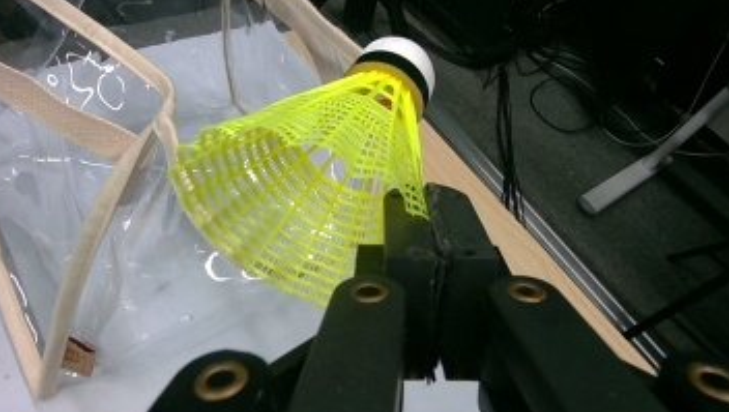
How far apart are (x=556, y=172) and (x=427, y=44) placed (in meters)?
0.652

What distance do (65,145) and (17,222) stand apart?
7.6 centimetres

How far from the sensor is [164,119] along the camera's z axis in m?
0.202

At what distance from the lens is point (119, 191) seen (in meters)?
0.220

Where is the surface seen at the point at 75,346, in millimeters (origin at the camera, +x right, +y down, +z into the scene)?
(-167, 82, 268)

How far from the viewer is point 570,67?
1.734 meters

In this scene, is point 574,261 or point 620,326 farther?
point 574,261

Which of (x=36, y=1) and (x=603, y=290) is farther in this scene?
(x=603, y=290)

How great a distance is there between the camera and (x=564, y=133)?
151.9cm

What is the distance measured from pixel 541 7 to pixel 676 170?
2.504 ft

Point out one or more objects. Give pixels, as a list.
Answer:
- yellow plastic shuttlecock (309, 185)
- clear plastic tote bag (61, 164)

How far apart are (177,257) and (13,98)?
0.156 m

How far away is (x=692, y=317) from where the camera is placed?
1.178 m

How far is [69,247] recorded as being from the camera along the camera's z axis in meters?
0.345

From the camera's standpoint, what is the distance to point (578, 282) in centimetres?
119.4

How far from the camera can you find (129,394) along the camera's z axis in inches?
11.92

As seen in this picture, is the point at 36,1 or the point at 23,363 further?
the point at 23,363

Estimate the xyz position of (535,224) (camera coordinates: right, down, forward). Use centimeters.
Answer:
(49.2, 5.3, 127.4)
